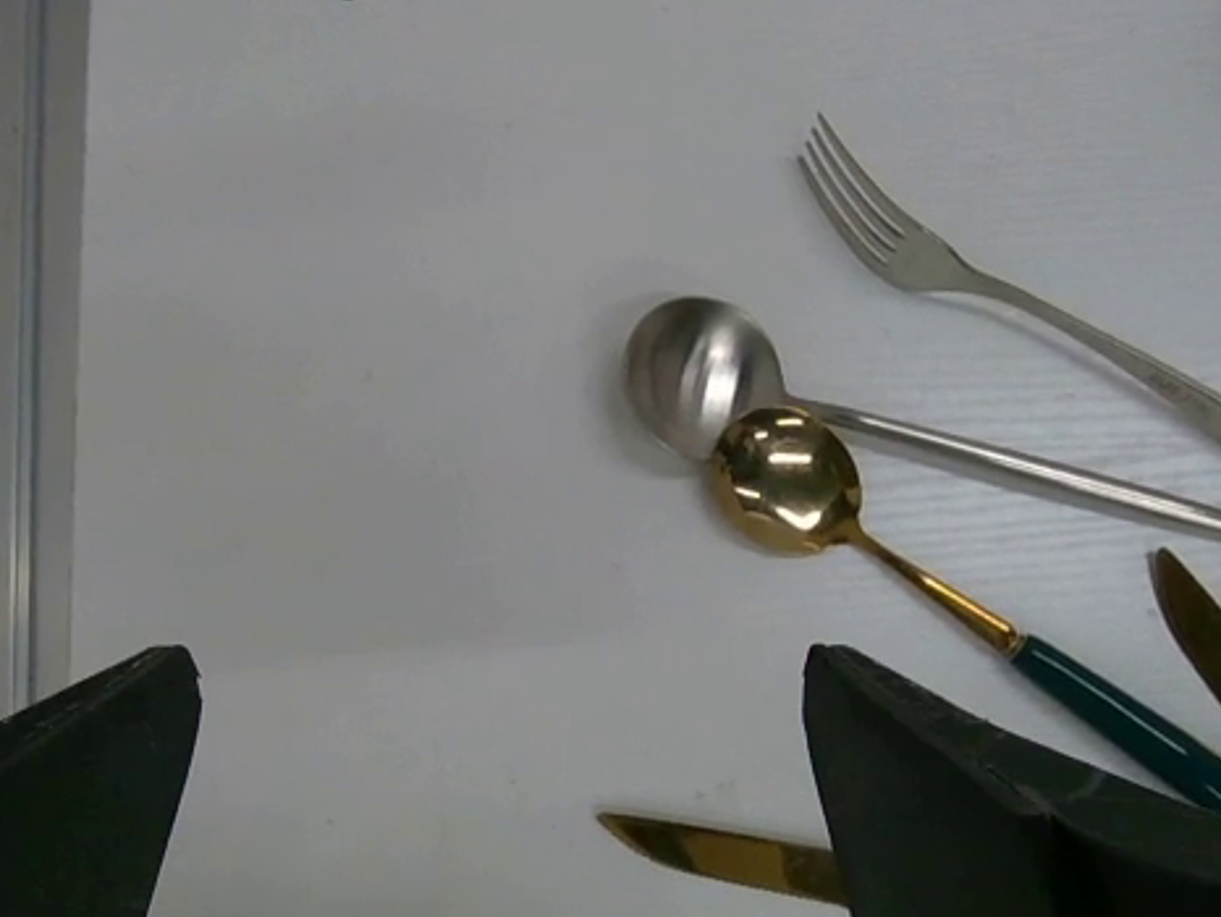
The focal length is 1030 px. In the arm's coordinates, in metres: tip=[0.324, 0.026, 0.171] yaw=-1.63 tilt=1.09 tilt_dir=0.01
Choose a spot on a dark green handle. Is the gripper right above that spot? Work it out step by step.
Dark green handle: at (1162, 745)
Going straight down, the gripper lands at: (587, 714)
Error right in the picture: about 0.158 m
Error up in the picture: about -0.010 m
Picture right, in the arm's axes = (cos(yaw), sin(yaw)) = (cos(-1.63), sin(-1.63)) = (-0.059, -0.998)
Picture up, in the arm's axes = (-sin(yaw), cos(yaw)) = (0.998, -0.059)
Move = error right * picture right + error up * picture up = 0.158 * (-0.059, -0.998) + (-0.010) * (0.998, -0.059) = (-0.019, -0.157) m
Goal = tip + move = (0.324, 0.026) + (-0.019, -0.157) = (0.305, -0.131) m
Distance to move = sqrt((-0.019)^2 + (-0.157)^2) = 0.158 m
Lined up (within 0.02 m)? 0.158 >= 0.02, so no
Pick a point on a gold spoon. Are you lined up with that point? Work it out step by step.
Gold spoon: at (782, 475)
Going straight down, the gripper lands at: (587, 714)
Error right in the picture: about 0.057 m
Error up in the picture: about 0.065 m
Picture right, in the arm's axes = (cos(yaw), sin(yaw)) = (cos(-1.63), sin(-1.63)) = (-0.059, -0.998)
Picture up, in the arm's axes = (-sin(yaw), cos(yaw)) = (0.998, -0.059)
Move = error right * picture right + error up * picture up = 0.057 * (-0.059, -0.998) + 0.065 * (0.998, -0.059) = (0.062, -0.061) m
Goal = tip + move = (0.324, 0.026) + (0.062, -0.061) = (0.386, -0.035) m
Distance to move = sqrt(0.062^2 + (-0.061)^2) = 0.087 m
Lined up (within 0.02 m)? 0.087 >= 0.02, so no
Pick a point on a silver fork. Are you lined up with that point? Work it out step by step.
Silver fork: at (881, 234)
Going straight down, the gripper lands at: (587, 714)
Error right in the picture: about 0.093 m
Error up in the picture: about 0.144 m
Picture right, in the arm's axes = (cos(yaw), sin(yaw)) = (cos(-1.63), sin(-1.63)) = (-0.059, -0.998)
Picture up, in the arm's axes = (-sin(yaw), cos(yaw)) = (0.998, -0.059)
Move = error right * picture right + error up * picture up = 0.093 * (-0.059, -0.998) + 0.144 * (0.998, -0.059) = (0.138, -0.101) m
Goal = tip + move = (0.324, 0.026) + (0.138, -0.101) = (0.462, -0.075) m
Distance to move = sqrt(0.138^2 + (-0.101)^2) = 0.171 m
Lined up (within 0.02 m)? 0.171 >= 0.02, so no
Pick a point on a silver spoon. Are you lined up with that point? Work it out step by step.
Silver spoon: at (700, 365)
Going straight down, the gripper lands at: (587, 714)
Error right in the picture: about 0.036 m
Error up in the picture: about 0.097 m
Picture right, in the arm's axes = (cos(yaw), sin(yaw)) = (cos(-1.63), sin(-1.63)) = (-0.059, -0.998)
Picture up, in the arm's axes = (-sin(yaw), cos(yaw)) = (0.998, -0.059)
Move = error right * picture right + error up * picture up = 0.036 * (-0.059, -0.998) + 0.097 * (0.998, -0.059) = (0.095, -0.042) m
Goal = tip + move = (0.324, 0.026) + (0.095, -0.042) = (0.419, -0.016) m
Distance to move = sqrt(0.095^2 + (-0.042)^2) = 0.104 m
Lined up (within 0.02 m)? 0.104 >= 0.02, so no
